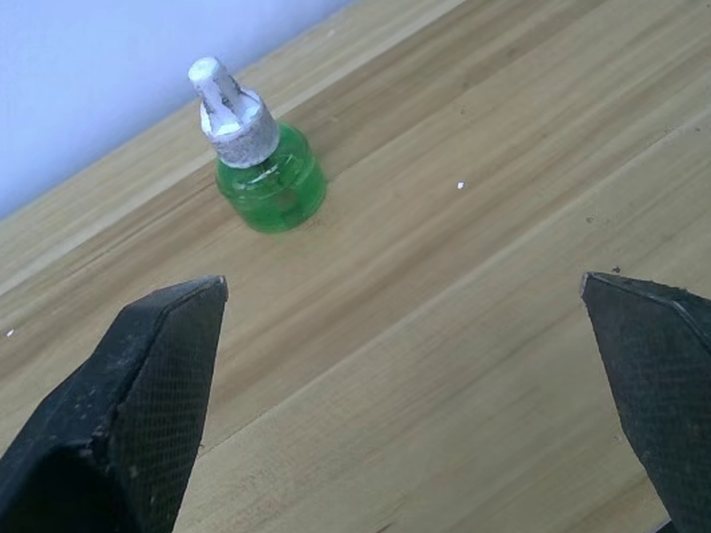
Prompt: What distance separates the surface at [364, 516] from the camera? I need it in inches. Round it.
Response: 7 inches

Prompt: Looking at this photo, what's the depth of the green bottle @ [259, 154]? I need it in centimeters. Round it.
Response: 21 centimeters

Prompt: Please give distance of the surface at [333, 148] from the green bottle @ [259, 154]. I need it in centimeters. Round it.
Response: 5 centimeters

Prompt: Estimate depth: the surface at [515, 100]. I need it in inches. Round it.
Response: 9 inches

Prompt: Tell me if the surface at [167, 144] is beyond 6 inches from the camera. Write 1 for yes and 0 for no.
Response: 1

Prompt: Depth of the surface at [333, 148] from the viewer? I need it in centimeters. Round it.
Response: 25 centimeters

